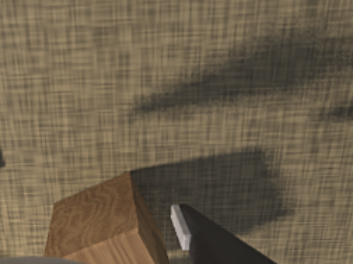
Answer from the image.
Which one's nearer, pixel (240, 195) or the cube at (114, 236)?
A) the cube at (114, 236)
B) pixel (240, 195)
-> A
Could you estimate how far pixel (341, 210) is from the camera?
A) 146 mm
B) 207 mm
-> B
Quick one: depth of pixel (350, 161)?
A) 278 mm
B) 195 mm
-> B
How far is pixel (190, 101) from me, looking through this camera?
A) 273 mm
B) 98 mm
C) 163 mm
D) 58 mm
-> C
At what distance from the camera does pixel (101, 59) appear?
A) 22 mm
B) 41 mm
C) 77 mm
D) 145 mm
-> D
